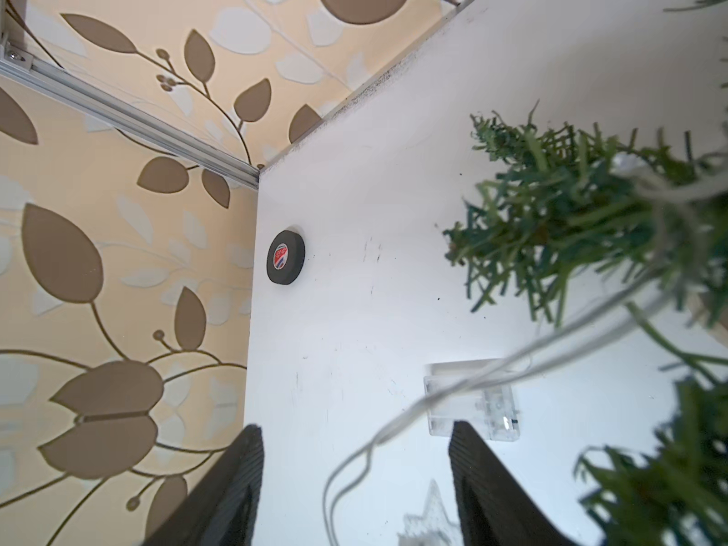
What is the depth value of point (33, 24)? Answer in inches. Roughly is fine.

15 in

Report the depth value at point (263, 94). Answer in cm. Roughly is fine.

52 cm

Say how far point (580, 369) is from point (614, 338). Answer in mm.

33 mm

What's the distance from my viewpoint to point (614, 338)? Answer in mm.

242 mm

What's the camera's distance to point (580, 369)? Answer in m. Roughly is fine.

0.25 m

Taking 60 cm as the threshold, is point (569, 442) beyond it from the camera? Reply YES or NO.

NO

